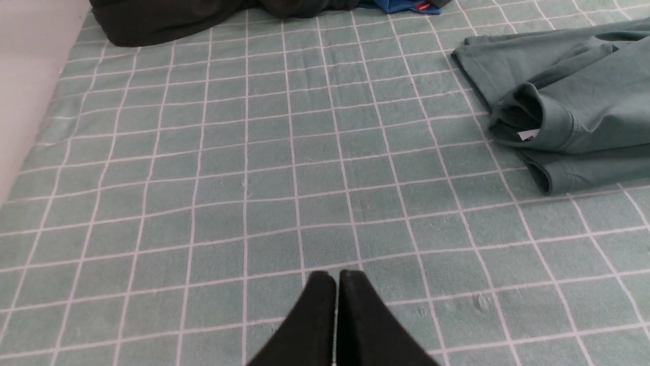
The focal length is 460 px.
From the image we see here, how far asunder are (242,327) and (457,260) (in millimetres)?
181

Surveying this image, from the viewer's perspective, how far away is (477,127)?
474 millimetres

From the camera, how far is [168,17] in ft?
1.969

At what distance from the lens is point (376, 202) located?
0.424 m

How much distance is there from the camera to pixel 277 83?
547 mm

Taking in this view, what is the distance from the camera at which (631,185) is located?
0.415m

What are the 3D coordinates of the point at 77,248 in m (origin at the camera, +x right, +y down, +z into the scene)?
(-0.225, 0.054, 0.415)

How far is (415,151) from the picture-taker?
0.459m

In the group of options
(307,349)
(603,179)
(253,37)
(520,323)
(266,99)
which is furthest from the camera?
(253,37)

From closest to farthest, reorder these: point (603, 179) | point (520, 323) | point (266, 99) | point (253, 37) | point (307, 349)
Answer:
point (307, 349)
point (520, 323)
point (603, 179)
point (266, 99)
point (253, 37)

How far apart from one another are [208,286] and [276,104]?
231 millimetres

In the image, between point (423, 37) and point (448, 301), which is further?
point (423, 37)

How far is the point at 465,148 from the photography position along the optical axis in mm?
457

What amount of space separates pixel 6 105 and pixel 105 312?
1.177ft

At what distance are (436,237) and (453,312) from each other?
2.67 inches

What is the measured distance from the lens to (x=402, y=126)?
48.3 centimetres

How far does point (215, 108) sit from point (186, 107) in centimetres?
3.5

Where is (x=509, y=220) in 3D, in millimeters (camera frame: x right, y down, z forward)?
(158, 28, 400)

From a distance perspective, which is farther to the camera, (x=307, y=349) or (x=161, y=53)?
(x=161, y=53)

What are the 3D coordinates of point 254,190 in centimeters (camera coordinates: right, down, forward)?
(-7.1, 0.2, 44.3)

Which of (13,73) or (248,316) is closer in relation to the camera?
(248,316)

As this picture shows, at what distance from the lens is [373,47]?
57.8 centimetres

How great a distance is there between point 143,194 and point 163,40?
0.888ft
